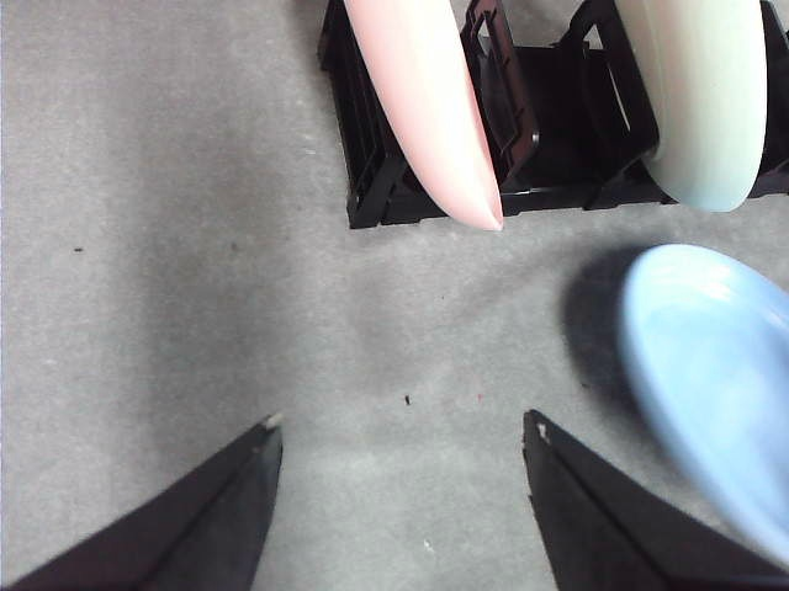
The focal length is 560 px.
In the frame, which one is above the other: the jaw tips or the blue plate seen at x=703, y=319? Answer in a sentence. The blue plate seen at x=703, y=319 appears above the jaw tips in the frame.
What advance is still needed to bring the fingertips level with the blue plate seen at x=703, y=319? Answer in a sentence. Measured along the approach axis, the fingertips are short of the blue plate seen at x=703, y=319 by 0.24m.
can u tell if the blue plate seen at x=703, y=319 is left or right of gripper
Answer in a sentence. For alignment with the blue plate seen at x=703, y=319, the direction of travel is right.
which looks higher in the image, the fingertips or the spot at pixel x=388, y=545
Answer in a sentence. In the image, the fingertips appear higher than the spot at pixel x=388, y=545.
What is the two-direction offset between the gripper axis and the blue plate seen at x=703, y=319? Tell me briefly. Go 0.20m to the right and 0.07m down.
